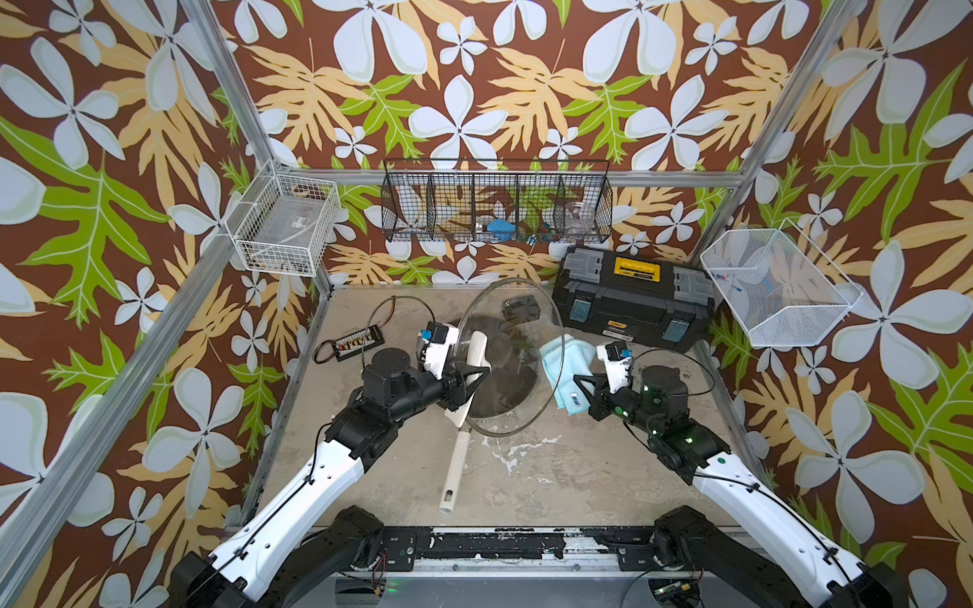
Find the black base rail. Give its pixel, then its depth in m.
(633, 547), 0.755 m
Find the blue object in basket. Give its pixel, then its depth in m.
(502, 229), 0.964 m
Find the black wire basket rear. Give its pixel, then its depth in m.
(458, 199), 1.003 m
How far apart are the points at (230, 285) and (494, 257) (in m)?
0.707
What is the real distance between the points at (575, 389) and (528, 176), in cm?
56.3
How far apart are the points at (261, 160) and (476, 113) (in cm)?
52.8
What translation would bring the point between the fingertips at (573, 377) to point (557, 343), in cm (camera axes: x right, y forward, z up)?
-3.2, 1.7, 6.9
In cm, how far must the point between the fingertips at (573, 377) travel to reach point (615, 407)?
12.0
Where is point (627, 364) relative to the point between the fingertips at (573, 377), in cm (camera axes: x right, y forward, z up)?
7.1, -10.8, 3.8
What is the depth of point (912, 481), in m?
0.570
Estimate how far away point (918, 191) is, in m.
0.572
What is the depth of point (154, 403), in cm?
60.6
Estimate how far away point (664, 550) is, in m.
0.666
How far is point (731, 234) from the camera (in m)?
1.027
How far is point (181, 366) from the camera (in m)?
0.664
